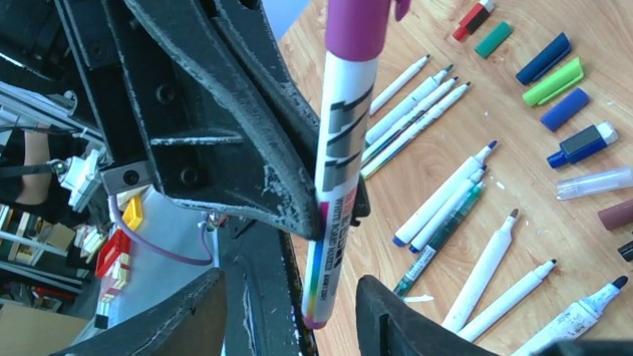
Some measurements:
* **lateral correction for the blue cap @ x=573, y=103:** 18.5 cm to the right.
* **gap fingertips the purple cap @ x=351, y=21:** 9.2 cm.
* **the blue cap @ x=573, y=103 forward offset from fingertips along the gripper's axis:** 16.8 cm.
